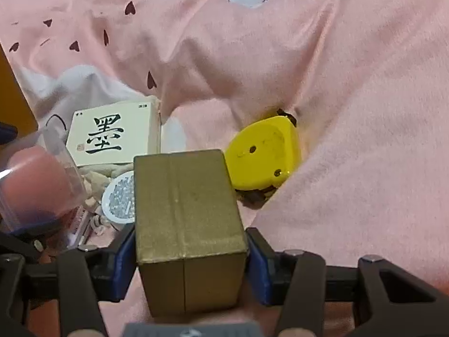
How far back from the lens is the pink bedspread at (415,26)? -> approx. 17cm
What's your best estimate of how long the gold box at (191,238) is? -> approx. 6cm
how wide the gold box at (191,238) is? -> approx. 4cm
